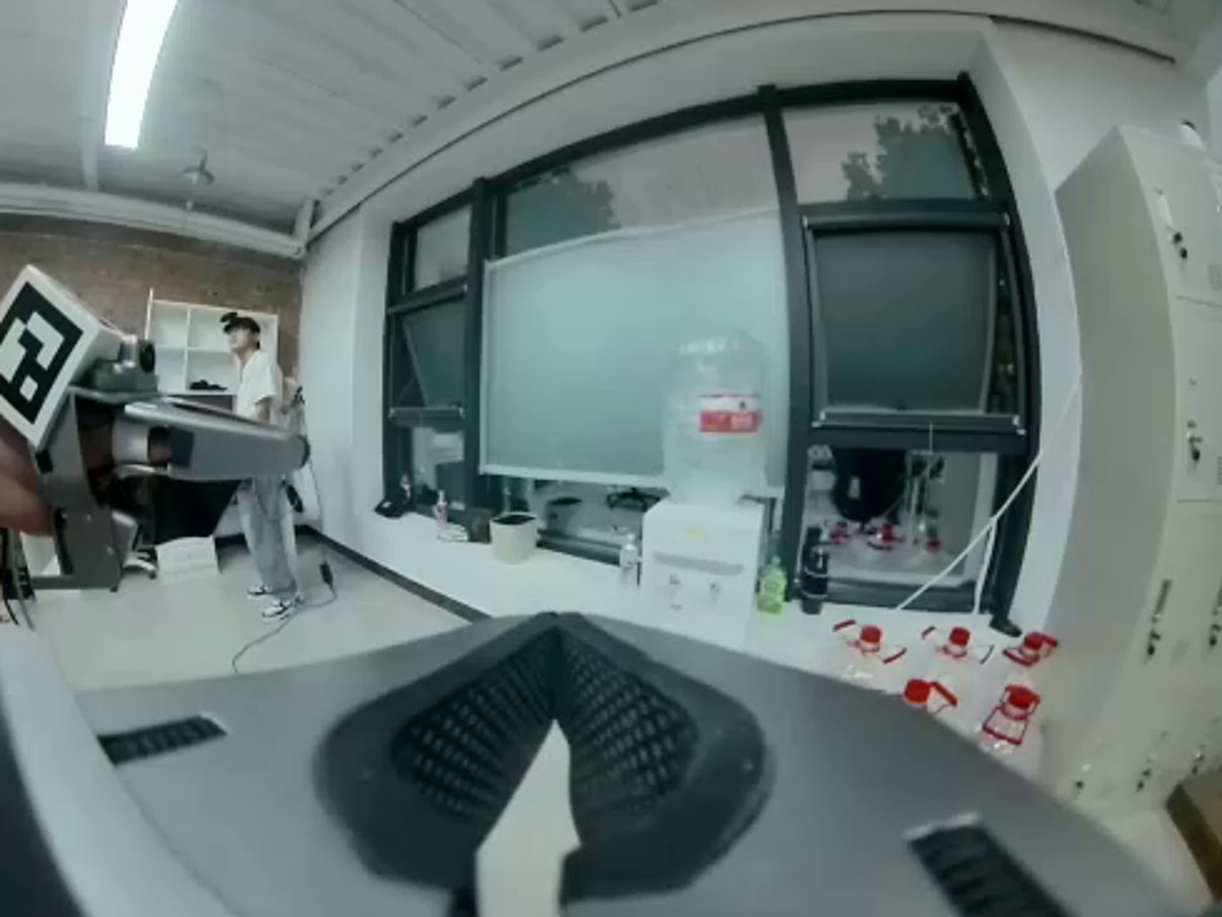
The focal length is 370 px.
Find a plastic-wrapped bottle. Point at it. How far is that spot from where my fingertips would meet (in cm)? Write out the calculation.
Where the fingertips would meet: at (539, 604), depth: about 10.7 cm
Plastic-wrapped bottle: at (715, 391), depth: about 89.5 cm
Forward = object depth - fingertip depth = 89.5 - 10.7 = 78.8 cm
Right of the fingertips: about 38.7 cm
Down from the fingertips: about -14.4 cm
Distance = sqrt(forward^2 + right^2 + down^2) = sqrt(78.8^2 + 38.7^2 + (-14.4)^2) = 89.0 cm
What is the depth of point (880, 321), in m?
1.141
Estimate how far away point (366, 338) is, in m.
2.460
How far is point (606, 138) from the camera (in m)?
1.679
